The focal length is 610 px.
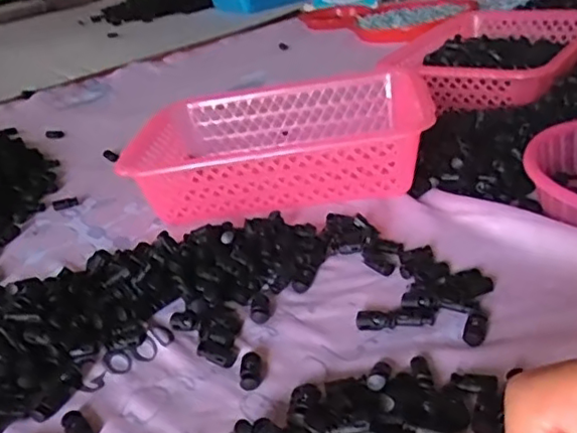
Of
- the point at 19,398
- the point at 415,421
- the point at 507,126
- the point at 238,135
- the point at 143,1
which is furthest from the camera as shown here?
the point at 143,1

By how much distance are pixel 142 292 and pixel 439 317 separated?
0.229 m

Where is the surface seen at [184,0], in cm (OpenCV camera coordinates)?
(-28.5, -59.2, 167.7)

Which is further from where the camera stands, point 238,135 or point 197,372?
point 238,135

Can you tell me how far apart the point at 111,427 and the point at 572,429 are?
299 mm

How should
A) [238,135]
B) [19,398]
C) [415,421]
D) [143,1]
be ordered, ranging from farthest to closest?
[143,1]
[238,135]
[19,398]
[415,421]

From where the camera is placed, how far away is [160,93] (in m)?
1.045

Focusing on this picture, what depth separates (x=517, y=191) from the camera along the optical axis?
0.570 m

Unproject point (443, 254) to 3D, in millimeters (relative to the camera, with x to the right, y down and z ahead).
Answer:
(127, 31, 504)

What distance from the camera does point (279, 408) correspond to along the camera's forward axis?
0.385m

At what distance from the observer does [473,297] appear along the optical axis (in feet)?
1.480

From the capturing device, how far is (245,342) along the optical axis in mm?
441

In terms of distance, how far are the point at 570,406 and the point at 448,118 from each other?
1.807ft

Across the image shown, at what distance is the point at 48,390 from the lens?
1.363 ft

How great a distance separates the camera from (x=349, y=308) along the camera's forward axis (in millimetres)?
462

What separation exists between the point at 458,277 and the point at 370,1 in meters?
1.039

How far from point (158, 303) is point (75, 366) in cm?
8.2

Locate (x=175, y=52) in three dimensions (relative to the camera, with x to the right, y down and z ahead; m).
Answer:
(-0.224, -0.325, 1.214)

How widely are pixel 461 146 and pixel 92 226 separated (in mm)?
390

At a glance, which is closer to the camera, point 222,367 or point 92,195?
point 222,367

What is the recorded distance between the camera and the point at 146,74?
111.2 centimetres

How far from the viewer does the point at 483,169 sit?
59.2cm

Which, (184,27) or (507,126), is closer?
(507,126)
